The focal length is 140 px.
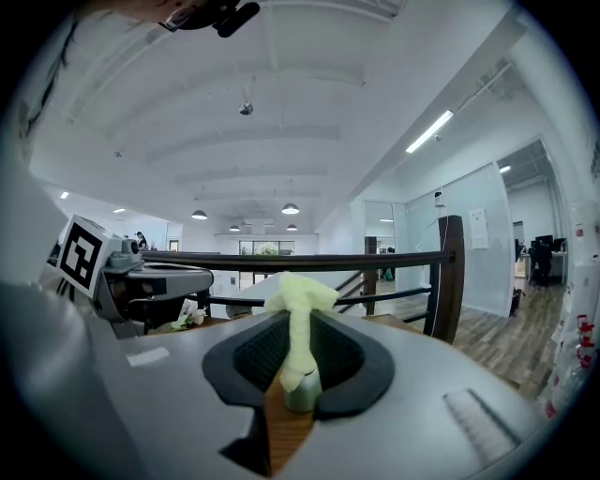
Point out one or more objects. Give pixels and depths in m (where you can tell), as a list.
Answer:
- dark railing [309,261]: 0.687 m
- can [300,392]
- cloth [300,309]: 0.095 m

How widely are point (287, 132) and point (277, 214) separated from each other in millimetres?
3452

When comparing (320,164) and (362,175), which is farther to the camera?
(320,164)

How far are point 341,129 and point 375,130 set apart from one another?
1615 mm

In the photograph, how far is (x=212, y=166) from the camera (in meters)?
3.81

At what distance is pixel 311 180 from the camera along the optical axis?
4754 mm

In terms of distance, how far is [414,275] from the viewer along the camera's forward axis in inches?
122.78

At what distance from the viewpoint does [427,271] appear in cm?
268.8

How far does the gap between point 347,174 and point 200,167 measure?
4.45 metres

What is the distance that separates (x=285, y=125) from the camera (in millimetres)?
2694

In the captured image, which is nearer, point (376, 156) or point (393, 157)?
point (393, 157)

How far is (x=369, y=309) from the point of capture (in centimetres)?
208.2

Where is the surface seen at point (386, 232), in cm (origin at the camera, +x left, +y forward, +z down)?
(-241.0, 357.0, -24.4)

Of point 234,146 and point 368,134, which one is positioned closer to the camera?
point 368,134

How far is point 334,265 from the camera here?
69.2 cm

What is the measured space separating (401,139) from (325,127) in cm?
226.8

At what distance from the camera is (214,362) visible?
0.145 feet

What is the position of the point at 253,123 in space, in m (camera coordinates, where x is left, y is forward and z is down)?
(1.039, 2.576, -2.654)
